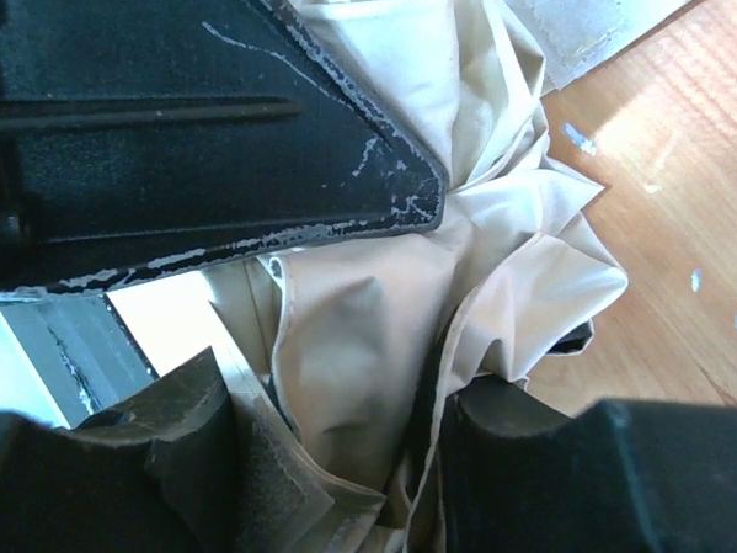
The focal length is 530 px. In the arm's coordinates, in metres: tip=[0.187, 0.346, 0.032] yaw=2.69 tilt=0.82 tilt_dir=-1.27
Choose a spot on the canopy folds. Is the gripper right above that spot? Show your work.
Canopy folds: pixel (398, 319)
Going straight down, the gripper lands at: (352, 297)
Error right in the picture ≈ 0.043 m
Error up in the picture ≈ 0.022 m, ignoring height (the point only appears below the landing spot because of the viewpoint)
Picture right, in the arm's axes = (cos(yaw), sin(yaw)) = (cos(2.69), sin(2.69)) = (-0.900, 0.436)
Picture up, in the arm's axes = (-sin(yaw), cos(yaw)) = (-0.436, -0.900)
Move = error right × picture right + error up × picture up = 0.043 × (-0.900, 0.436) + 0.022 × (-0.436, -0.900) = (-0.048, -0.001) m
Goal = tip + move = (0.187, 0.346) + (-0.048, -0.001) = (0.139, 0.345) m
Length of the move = √((-0.048)² + (-0.001)²) = 0.048 m
Lined up (within 0.02 m)? 0.048 ≥ 0.02, so no
